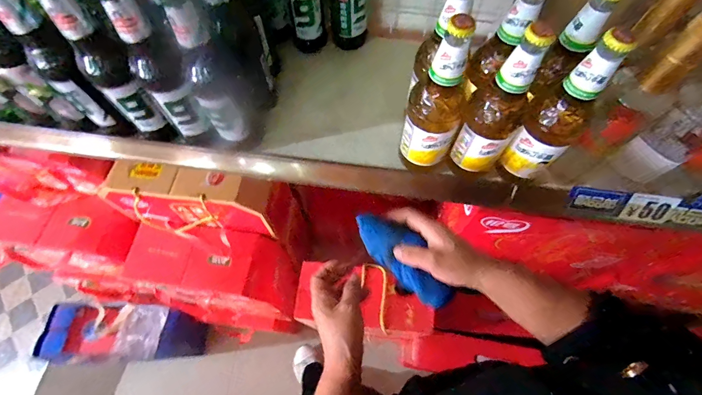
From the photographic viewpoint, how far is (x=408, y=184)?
54.7 cm

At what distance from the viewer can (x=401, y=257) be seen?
0.415 m

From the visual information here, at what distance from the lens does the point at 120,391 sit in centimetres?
125.7

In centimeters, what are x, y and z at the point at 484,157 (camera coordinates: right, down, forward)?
(18.1, -5.4, 45.5)

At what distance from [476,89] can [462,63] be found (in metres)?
0.116

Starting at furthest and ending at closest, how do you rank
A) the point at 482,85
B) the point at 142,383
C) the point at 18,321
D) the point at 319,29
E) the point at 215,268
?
the point at 18,321 → the point at 142,383 → the point at 215,268 → the point at 319,29 → the point at 482,85

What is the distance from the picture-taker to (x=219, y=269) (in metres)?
0.722

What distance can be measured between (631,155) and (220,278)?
2.462 feet

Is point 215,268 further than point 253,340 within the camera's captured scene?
No

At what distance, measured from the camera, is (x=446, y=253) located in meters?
0.385

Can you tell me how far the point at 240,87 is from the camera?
485mm

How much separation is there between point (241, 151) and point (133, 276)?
1.348 feet

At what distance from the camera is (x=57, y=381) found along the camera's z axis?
135.3 cm

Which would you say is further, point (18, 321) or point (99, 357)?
point (18, 321)

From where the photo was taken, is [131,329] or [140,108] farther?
[131,329]

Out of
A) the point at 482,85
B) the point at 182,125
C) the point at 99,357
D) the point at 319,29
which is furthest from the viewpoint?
the point at 99,357

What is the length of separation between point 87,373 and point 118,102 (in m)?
1.531

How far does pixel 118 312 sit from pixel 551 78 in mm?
1294

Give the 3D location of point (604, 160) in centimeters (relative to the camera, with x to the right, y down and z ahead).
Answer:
(36.6, -5.3, 48.6)

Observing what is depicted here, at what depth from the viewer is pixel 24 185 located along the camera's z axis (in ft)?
2.545

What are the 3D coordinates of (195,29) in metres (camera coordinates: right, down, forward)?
(-0.170, -0.184, 0.367)

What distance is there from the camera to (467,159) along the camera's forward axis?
47.4 cm

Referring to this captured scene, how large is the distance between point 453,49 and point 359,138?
259 millimetres
